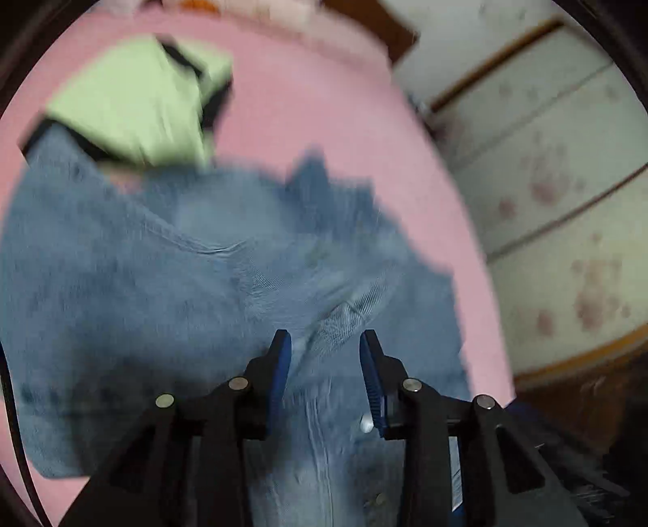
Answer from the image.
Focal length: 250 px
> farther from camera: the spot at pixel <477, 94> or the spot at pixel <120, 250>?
spot at pixel <477, 94>
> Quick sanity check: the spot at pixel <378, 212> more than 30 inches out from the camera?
Nope
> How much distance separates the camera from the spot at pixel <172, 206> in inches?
8.2
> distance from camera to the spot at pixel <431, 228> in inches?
21.1
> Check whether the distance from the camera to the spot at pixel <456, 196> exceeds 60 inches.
Nope
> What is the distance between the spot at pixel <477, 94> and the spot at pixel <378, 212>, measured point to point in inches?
77.1
